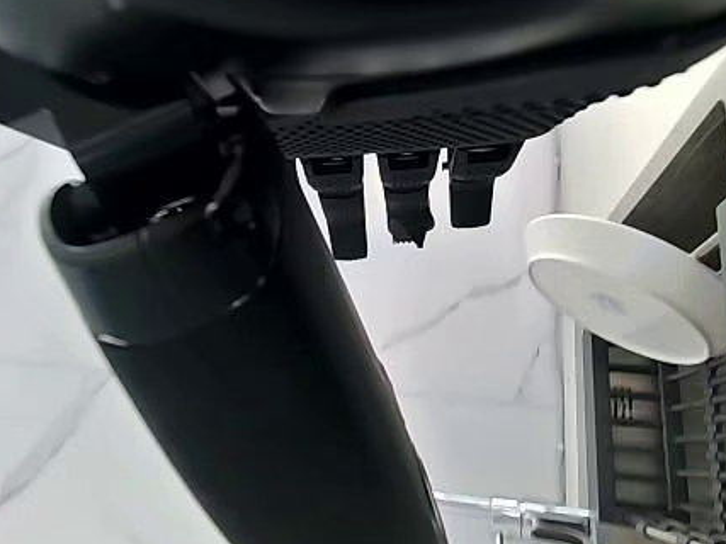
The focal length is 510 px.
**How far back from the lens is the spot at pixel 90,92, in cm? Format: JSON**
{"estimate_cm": 6}

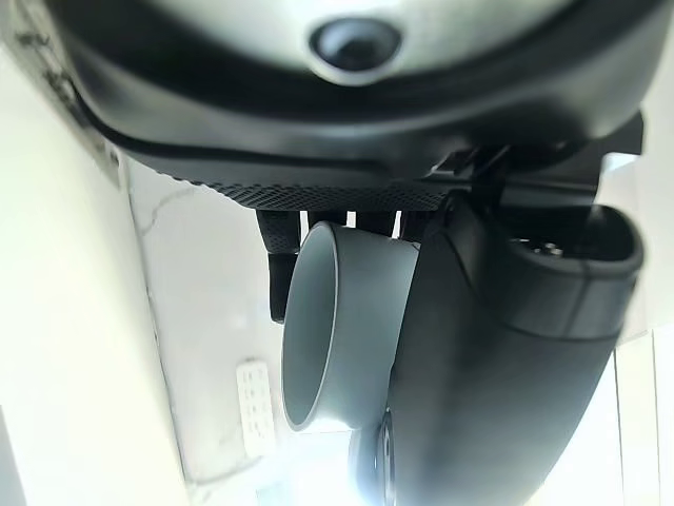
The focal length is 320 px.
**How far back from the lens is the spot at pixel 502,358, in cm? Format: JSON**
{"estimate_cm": 6}

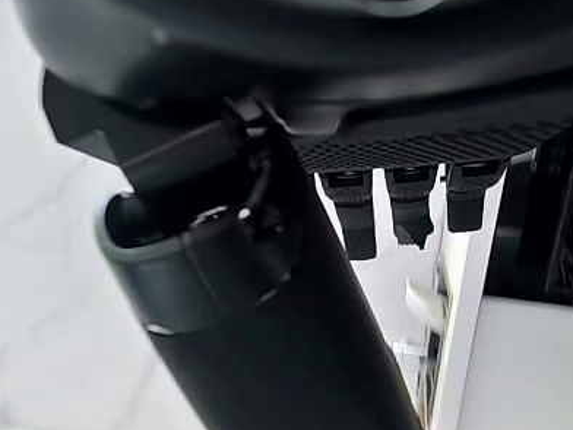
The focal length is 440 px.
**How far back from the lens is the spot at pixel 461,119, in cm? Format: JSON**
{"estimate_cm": 6}

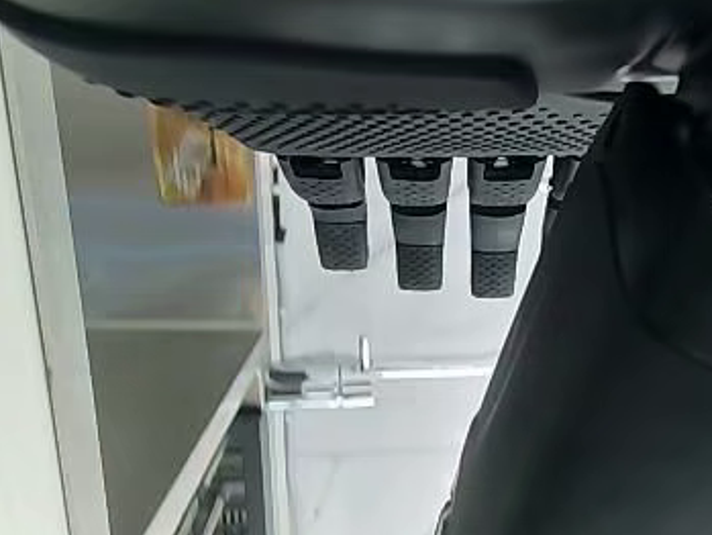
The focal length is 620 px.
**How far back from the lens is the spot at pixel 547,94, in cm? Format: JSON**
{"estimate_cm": 7}

